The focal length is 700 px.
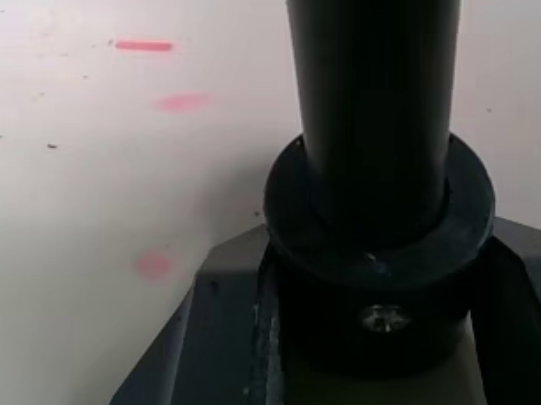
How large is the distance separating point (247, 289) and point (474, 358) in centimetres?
3.9

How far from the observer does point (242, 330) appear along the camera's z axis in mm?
69

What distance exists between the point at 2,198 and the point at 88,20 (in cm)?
4.7

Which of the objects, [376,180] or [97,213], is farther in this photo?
[97,213]

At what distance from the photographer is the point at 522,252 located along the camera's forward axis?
7.6cm

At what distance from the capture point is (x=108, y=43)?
0.138 meters

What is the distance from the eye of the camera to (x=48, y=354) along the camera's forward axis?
0.321 ft

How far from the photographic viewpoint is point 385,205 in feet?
0.247

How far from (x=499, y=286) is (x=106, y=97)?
0.080 m

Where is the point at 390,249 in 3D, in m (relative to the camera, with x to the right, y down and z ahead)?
(0.014, 0.005, 0.079)

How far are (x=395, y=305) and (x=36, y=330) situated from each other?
0.052 m

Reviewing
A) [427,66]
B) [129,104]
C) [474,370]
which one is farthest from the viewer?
[129,104]

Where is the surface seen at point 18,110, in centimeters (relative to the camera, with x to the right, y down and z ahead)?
(-4.5, -1.7, 12.8)

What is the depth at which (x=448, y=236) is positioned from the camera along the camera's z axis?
0.079 m

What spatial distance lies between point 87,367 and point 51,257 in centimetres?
2.0

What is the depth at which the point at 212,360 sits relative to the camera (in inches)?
2.61

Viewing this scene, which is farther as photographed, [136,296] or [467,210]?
[136,296]

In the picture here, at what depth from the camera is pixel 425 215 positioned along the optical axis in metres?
0.078

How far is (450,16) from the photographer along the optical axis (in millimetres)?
64

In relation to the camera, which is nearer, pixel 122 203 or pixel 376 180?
pixel 376 180

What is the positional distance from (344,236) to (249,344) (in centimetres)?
1.9

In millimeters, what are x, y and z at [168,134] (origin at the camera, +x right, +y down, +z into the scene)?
(-18, -12, 122)

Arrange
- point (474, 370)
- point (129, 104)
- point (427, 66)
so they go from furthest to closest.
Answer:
point (129, 104) > point (474, 370) > point (427, 66)
